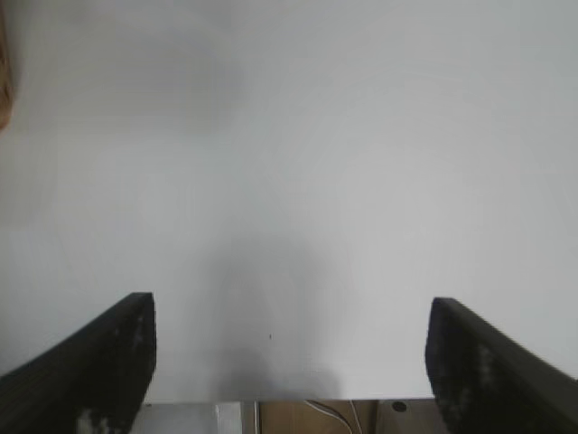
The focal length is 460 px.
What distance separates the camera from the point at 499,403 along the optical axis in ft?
0.28

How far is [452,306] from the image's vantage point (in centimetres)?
11.1

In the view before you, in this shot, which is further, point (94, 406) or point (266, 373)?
point (266, 373)

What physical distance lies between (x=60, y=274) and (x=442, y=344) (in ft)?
0.86

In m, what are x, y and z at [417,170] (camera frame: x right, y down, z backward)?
(0.080, -0.023, -0.296)

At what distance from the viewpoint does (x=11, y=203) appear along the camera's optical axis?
0.972ft

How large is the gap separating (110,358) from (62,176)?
0.770ft

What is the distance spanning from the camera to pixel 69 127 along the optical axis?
296mm

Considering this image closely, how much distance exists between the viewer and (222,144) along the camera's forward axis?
293mm

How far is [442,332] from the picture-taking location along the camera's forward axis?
0.11 metres

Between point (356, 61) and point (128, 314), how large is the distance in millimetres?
232

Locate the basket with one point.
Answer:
(3,81)

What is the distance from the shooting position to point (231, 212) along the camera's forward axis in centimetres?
29.5

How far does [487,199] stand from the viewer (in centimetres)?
29.9

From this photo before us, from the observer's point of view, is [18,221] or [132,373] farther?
[18,221]

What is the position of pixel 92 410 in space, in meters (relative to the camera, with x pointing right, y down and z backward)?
(-0.037, 0.037, -0.086)

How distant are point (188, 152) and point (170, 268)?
0.248 ft
